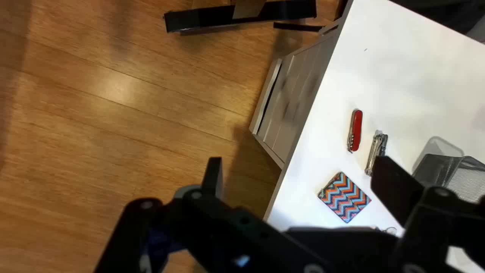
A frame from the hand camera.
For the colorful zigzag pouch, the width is 4 in.
